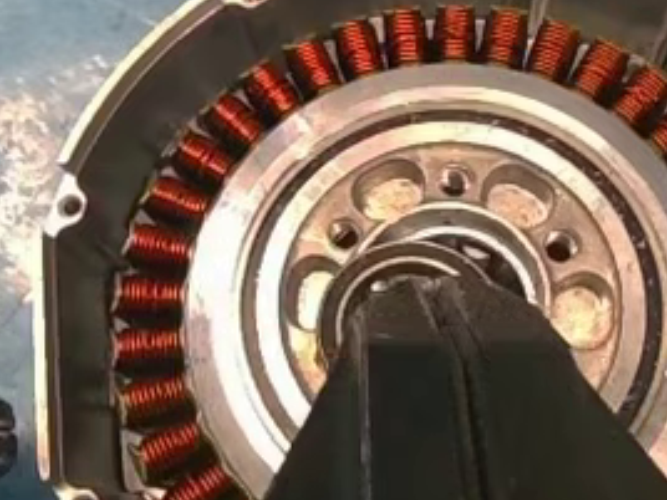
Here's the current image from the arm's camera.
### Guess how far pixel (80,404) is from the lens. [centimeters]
About 11.2cm.

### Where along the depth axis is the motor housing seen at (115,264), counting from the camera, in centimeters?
About 12.1cm.

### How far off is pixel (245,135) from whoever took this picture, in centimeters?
About 12.3cm.

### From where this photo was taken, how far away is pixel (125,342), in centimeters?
About 11.7cm.

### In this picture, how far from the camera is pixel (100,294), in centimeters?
About 11.9cm.

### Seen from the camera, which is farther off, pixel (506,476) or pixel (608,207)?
Pixel (608,207).

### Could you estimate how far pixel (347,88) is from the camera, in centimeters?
About 12.3cm.

